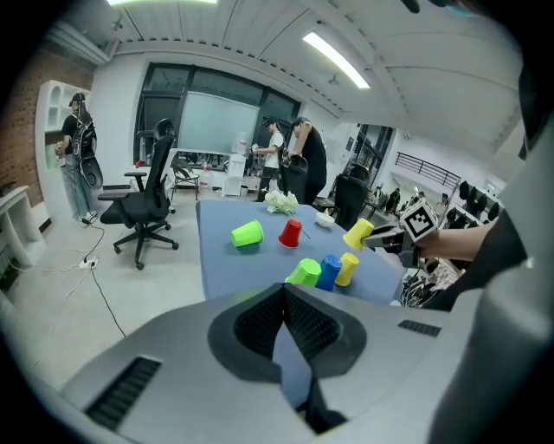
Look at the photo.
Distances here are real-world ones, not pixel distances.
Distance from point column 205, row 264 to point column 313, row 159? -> about 142.4 centimeters
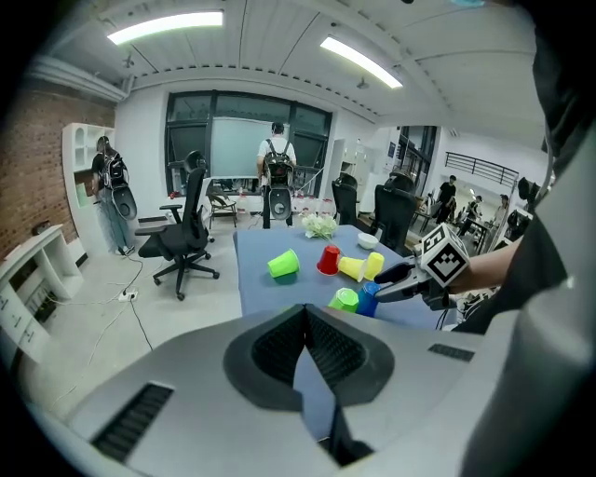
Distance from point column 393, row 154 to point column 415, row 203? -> about 406.4 centimeters
